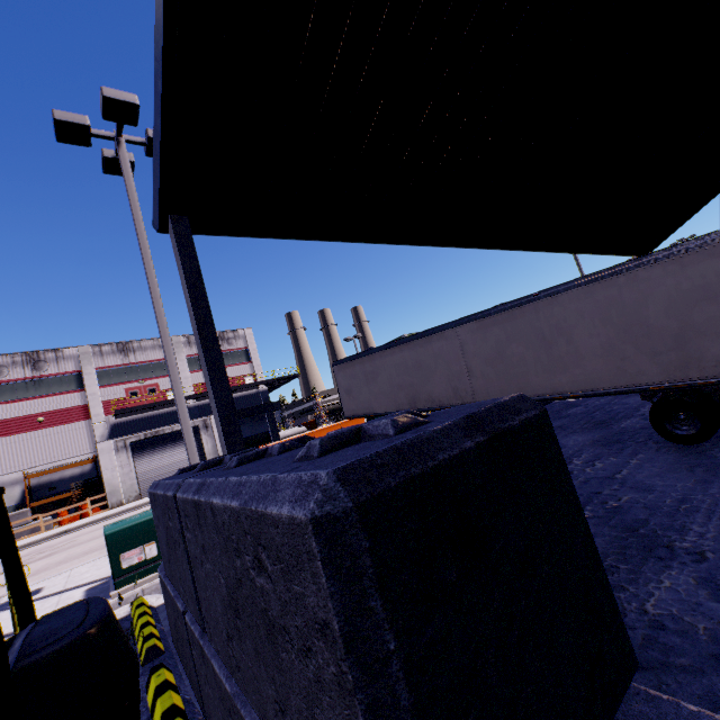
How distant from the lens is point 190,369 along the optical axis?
39.2m

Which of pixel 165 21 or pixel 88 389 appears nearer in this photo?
pixel 165 21

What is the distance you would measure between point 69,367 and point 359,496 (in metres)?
42.1

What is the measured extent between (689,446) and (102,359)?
41931 mm

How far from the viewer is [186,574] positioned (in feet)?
7.99

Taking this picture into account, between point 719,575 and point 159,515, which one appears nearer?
point 159,515

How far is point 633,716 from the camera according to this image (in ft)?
3.56

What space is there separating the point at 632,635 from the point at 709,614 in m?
0.75

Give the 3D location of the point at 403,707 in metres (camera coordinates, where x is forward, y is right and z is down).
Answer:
(0.71, 0.08, 0.68)

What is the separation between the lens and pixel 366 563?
74cm

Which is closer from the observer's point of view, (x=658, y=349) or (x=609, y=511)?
(x=609, y=511)

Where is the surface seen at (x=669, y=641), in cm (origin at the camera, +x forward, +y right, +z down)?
(322, 277, 252)

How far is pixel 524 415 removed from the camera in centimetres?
120

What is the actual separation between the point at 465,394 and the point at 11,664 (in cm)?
1097

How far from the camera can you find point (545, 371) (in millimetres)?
9484

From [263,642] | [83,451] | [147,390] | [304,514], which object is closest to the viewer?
[304,514]

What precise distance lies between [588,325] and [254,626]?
944cm

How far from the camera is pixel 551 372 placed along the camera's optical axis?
368 inches

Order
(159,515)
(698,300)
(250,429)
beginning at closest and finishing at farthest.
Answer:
(159,515), (698,300), (250,429)

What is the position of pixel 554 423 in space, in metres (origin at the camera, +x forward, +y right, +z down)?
(12.43, 6.70, 2.19)

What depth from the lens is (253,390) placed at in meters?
42.3

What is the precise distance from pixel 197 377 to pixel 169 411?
4.48 meters

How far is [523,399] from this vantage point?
1.29 meters
